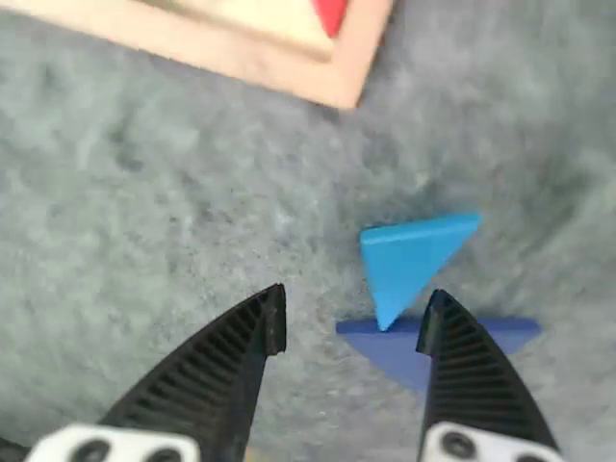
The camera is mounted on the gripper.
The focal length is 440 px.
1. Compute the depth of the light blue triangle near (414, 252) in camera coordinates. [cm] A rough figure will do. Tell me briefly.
The depth of the light blue triangle near (414, 252) is 13 centimetres.
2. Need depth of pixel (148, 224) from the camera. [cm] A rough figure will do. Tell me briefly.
The depth of pixel (148, 224) is 14 centimetres.
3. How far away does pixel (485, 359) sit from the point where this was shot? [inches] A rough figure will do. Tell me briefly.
Pixel (485, 359) is at a depth of 4 inches.
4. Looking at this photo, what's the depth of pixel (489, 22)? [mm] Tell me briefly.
Measured from the camera, pixel (489, 22) is 112 millimetres away.
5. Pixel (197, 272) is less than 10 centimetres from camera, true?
No.
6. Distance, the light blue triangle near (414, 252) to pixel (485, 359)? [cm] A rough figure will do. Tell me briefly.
Taking depth into account, the light blue triangle near (414, 252) and pixel (485, 359) are 4 centimetres apart.
